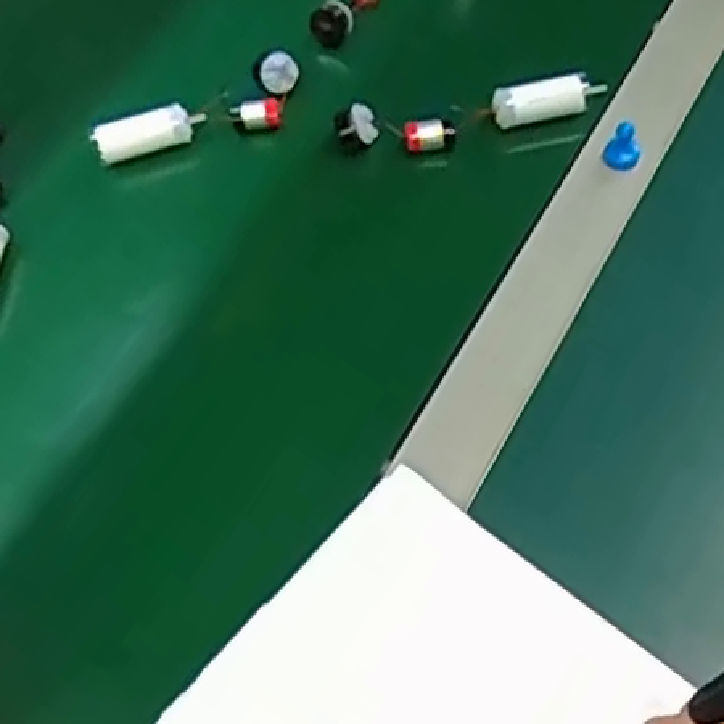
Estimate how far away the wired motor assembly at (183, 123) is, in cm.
56.1
